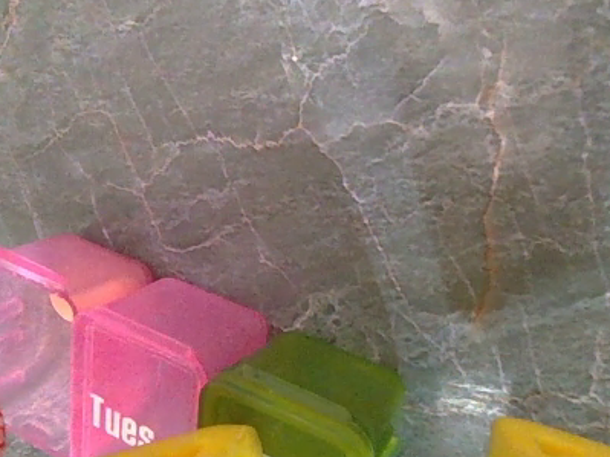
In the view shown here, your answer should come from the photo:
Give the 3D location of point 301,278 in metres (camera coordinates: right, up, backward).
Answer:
(0.000, -0.009, -0.110)

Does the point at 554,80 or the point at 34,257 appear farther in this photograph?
the point at 34,257

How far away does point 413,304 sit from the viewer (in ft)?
0.328

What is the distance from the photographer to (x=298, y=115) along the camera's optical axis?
0.333 feet

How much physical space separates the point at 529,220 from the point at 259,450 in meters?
0.054

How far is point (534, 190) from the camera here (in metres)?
0.085

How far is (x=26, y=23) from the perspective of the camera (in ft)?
0.420

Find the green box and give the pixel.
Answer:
(311,447)

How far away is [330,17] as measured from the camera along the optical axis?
9.4cm

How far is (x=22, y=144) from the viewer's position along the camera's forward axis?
0.455ft

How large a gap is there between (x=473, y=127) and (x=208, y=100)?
49mm

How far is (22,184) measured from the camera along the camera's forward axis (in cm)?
14.3

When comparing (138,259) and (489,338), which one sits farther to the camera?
(138,259)

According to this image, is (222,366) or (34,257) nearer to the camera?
(222,366)

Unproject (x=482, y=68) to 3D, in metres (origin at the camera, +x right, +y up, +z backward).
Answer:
(0.026, 0.023, -0.084)

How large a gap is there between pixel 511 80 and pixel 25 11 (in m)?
0.100

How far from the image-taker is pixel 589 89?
0.077 metres

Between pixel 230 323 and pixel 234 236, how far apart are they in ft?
0.054
